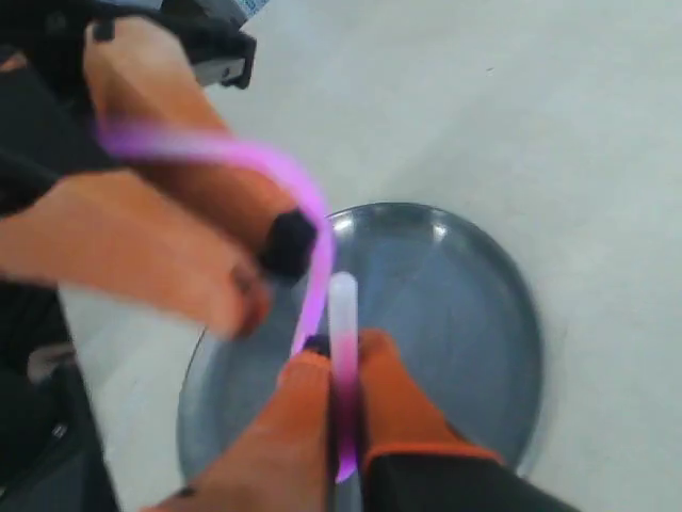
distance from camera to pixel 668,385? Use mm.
262
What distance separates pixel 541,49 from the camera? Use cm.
45.4
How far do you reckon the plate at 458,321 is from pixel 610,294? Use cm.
8.7
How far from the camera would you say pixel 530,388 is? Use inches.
11.3
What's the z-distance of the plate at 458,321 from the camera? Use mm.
333
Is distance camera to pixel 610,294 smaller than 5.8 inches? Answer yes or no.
no
